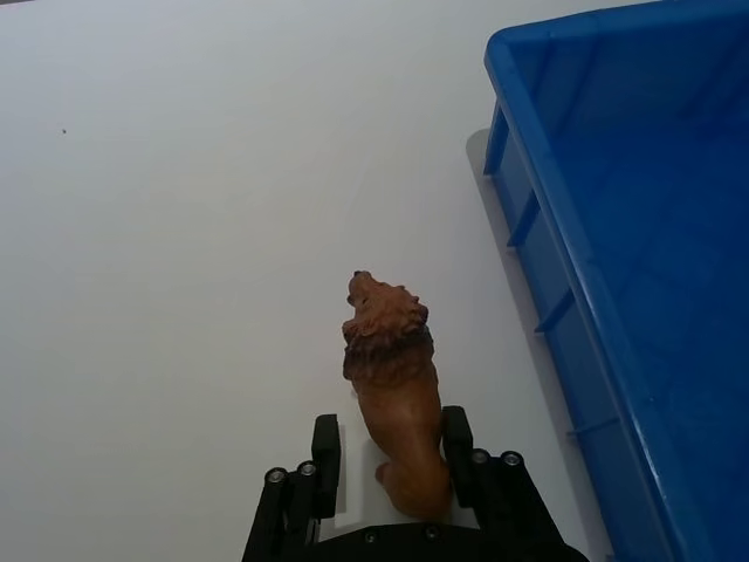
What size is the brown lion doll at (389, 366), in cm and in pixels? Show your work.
Actual size ≈ 8.0 cm
Endpoints: (379, 282), (407, 514)
Apparent size = √((407 − 379)² + (514 − 282)²) = 234 px
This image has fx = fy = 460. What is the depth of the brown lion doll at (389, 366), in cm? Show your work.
Depth = focal length × actual size ÷ apparent size = 460 × 8.0 ÷ 234 = 15.7 cm
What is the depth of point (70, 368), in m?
0.203
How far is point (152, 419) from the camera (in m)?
0.193
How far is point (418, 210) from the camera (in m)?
0.238
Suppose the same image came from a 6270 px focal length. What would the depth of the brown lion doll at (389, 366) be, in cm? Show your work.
Depth = focal length × actual size ÷ apparent size = 6270 × 8.0 ÷ 234 = 214.4 cm
